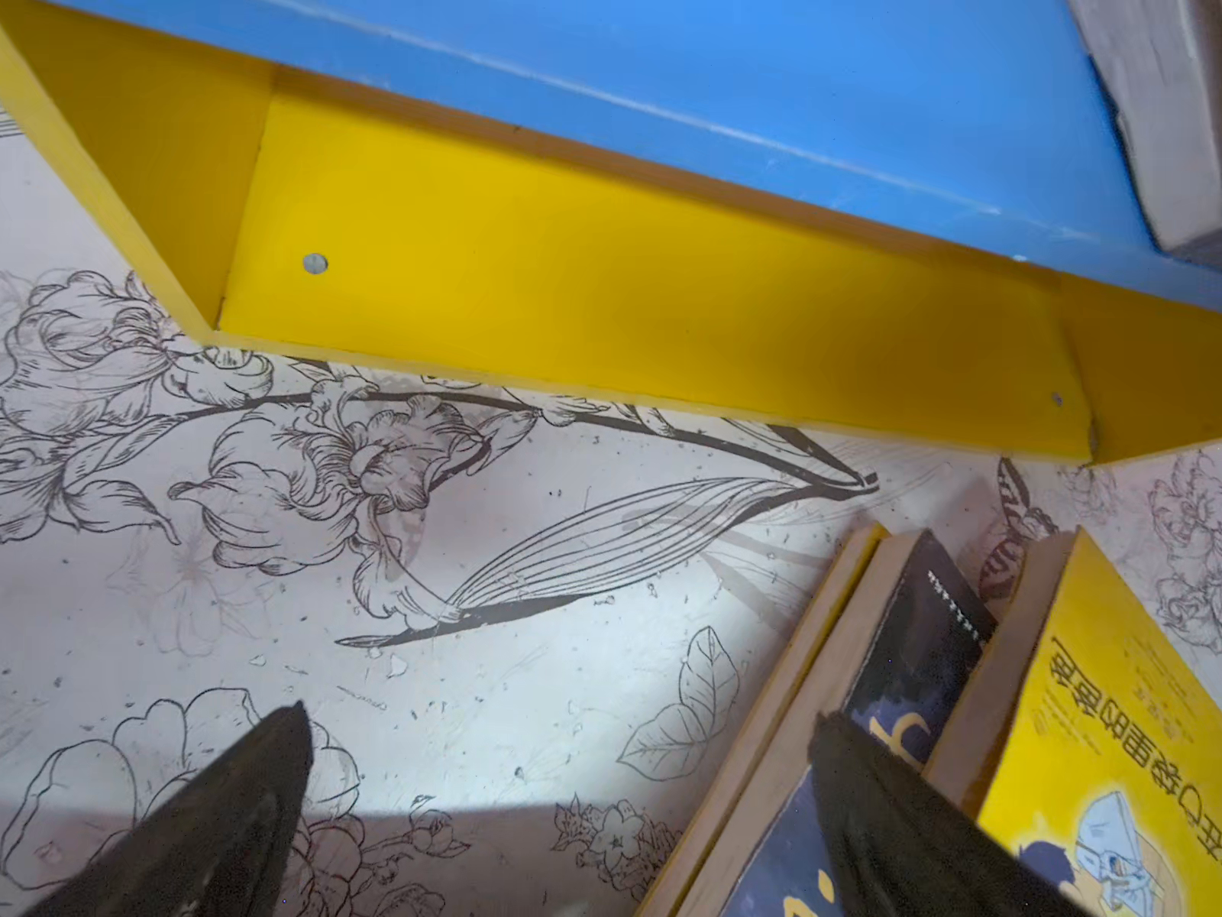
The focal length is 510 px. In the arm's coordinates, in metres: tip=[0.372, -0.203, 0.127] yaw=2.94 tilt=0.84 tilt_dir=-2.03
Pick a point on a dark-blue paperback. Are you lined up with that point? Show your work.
Dark-blue paperback: pixel (908, 635)
Where the gripper would land if it went straight down: (469, 692)
Error right in the image ≈ 0.171 m
Error up in the image ≈ 0.018 m
Image right, in the arm's axes = (cos(yaw), sin(yaw)) = (cos(2.94), sin(2.94)) = (-0.980, 0.200)
Image up, in the arm's axes = (-sin(yaw), cos(yaw)) = (-0.200, -0.980)
Move = error right × image right + error up × image up = 0.171 × (-0.980, 0.200) + 0.018 × (-0.200, -0.980) = (-0.171, 0.017) m
New position = tip + move = (0.372, -0.203) + (-0.171, 0.017) = (0.201, -0.186) m
Length of the move = √((-0.171)² + 0.017²) = 0.172 m
Lined up (within 0.02 m)? 0.172 ≥ 0.02, so no
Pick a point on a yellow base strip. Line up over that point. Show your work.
Yellow base strip: pixel (646, 302)
Where the gripper would land if it went straight down: (469, 692)
Error right in the image ≈ 0.077 m
Error up in the image ≈ 0.166 m
Image right, in the arm's axes = (cos(yaw), sin(yaw)) = (cos(2.94), sin(2.94)) = (-0.980, 0.200)
Image up, in the arm's axes = (-sin(yaw), cos(yaw)) = (-0.200, -0.980)
Move = error right × image right + error up × image up = 0.077 × (-0.980, 0.200) + 0.166 × (-0.200, -0.980) = (-0.109, -0.147) m
New position = tip + move = (0.372, -0.203) + (-0.109, -0.147) = (0.263, -0.350) m
Length of the move = √((-0.109)² + (-0.147)²) = 0.183 m
Lined up before moving (within 0.02 m)? 0.183 ≥ 0.02, so no
